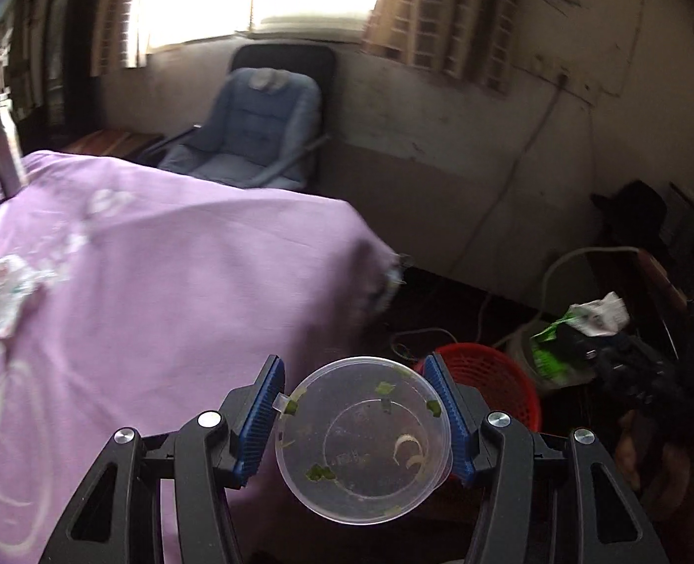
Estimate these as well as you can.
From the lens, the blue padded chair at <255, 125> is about 33.6 inches away.
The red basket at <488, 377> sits 17.3 inches from the camera.
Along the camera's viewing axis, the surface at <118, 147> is 39.2 inches out.
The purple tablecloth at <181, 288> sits 7.5 inches from the camera.
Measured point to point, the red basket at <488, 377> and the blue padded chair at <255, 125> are 36.8 inches apart.
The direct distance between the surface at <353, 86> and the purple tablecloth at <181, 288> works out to 35.1 inches.
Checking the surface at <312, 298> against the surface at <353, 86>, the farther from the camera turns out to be the surface at <353, 86>.
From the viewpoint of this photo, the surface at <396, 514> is 2.9 inches away.
